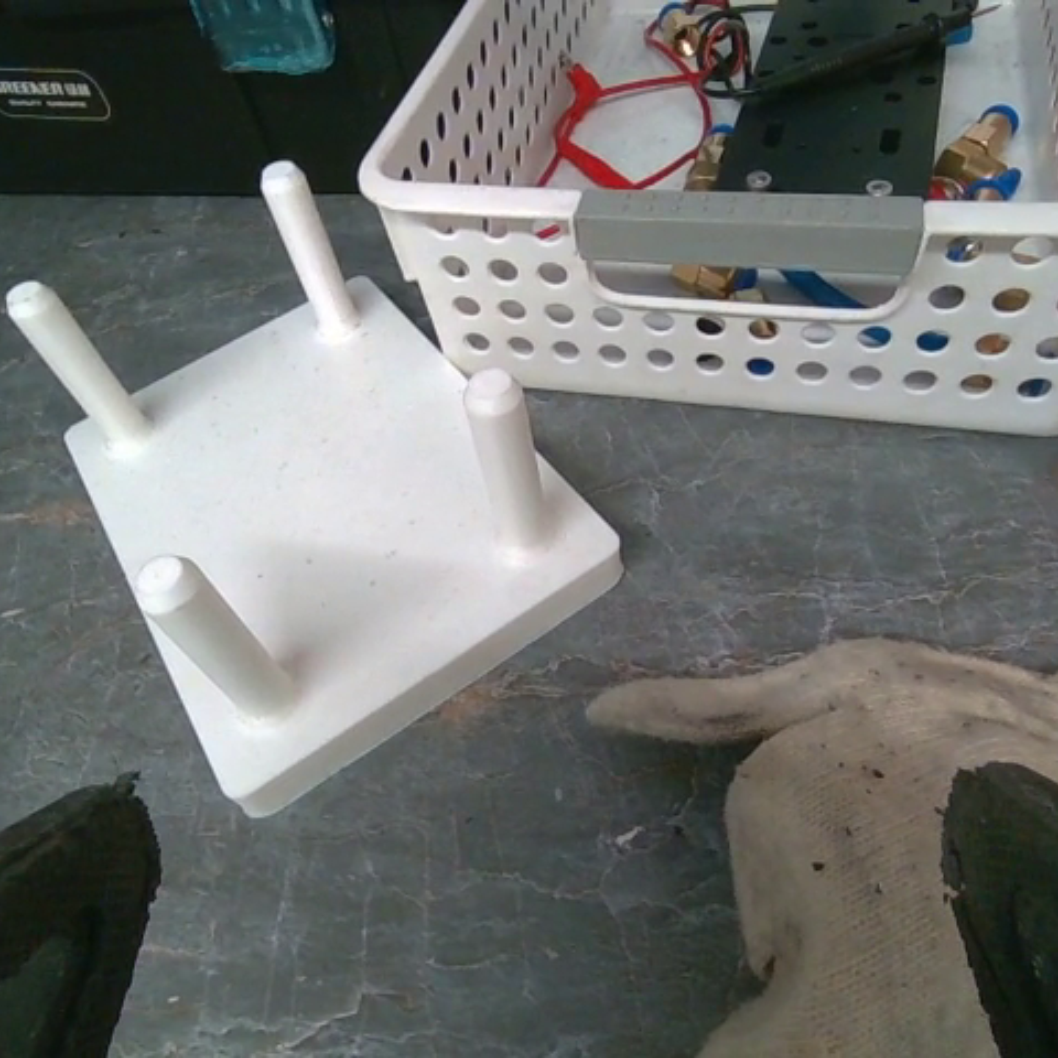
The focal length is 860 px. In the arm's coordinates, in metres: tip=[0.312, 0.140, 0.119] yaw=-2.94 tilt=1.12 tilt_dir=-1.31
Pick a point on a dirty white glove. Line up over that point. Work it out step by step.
Dirty white glove: pixel (867, 726)
Where the gripper would land: (587, 988)
Error right in the picture ≈ 0.061 m
Error up in the picture ≈ 0.042 m
Picture right, in the arm's axes = (cos(yaw), sin(yaw)) = (cos(-2.94), sin(-2.94)) = (-0.980, -0.200)
Picture up, in the arm's axes = (-sin(yaw), cos(yaw)) = (0.200, -0.980)
Move = error right × picture right + error up × picture up = 0.061 × (-0.980, -0.200) + 0.042 × (0.200, -0.980) = (-0.051, -0.053) m
New position = tip + move = (0.312, 0.140) + (-0.051, -0.053) = (0.261, 0.087) m
Length of the move = √((-0.051)² + (-0.053)²) = 0.074 m
Lined up already (within 0.02 m)? 0.074 ≥ 0.02, so no
